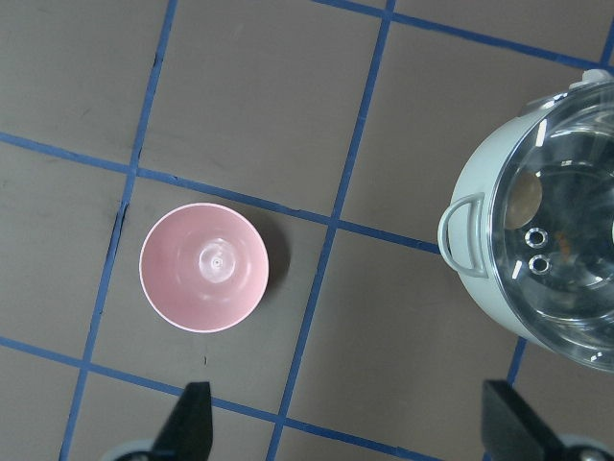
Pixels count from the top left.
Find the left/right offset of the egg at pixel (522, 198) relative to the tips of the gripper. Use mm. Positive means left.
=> -190
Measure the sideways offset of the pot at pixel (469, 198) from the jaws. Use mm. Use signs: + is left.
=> -125
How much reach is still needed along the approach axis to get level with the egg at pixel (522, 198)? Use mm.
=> 268
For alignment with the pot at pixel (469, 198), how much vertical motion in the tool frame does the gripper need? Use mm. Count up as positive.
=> 63
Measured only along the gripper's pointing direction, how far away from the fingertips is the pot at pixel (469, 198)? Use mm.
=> 229
